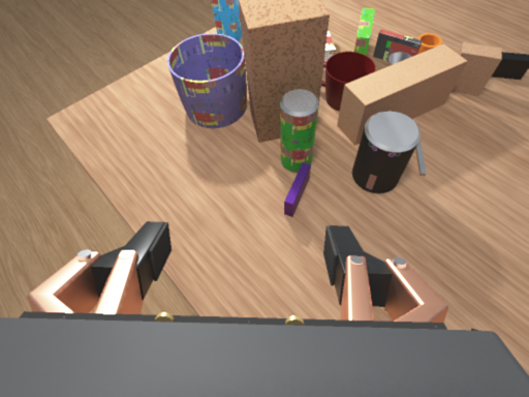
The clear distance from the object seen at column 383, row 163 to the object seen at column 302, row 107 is 2.6 in.
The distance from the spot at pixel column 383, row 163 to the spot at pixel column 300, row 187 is 4.8 in.
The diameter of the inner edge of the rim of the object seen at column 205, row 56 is 4.8 in.
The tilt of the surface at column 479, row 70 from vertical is 0°.
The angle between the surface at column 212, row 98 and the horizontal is 89°.
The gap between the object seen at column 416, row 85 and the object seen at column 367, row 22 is 3.8 in.
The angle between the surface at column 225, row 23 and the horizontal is 90°.
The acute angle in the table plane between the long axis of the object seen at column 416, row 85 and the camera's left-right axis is 27°.
